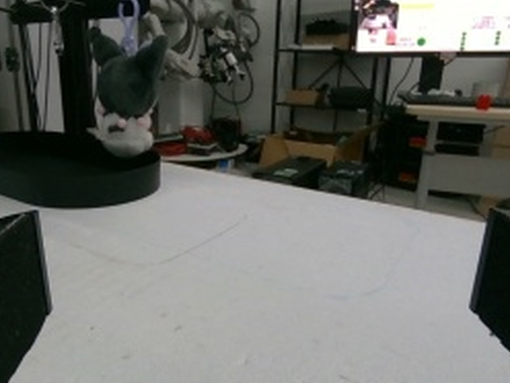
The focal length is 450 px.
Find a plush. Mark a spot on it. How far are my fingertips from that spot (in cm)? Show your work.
Where the fingertips would meet: pixel (247, 235), depth ≈ 11.2 cm
Plush: pixel (128, 77), depth ≈ 44.5 cm
Ahead = object depth − fingertip depth = 44.5 − 11.2 = 33.3 cm
Right of the fingertips ≈ -9.2 cm
Down from the fingertips ≈ -13.8 cm
Distance = √(ahead² + right² + down²) = √(33.3² + (-9.2)² + (-13.8)²) = 37.2 cm
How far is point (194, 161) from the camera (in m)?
2.926
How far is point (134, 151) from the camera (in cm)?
49.0
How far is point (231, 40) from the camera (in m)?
3.146
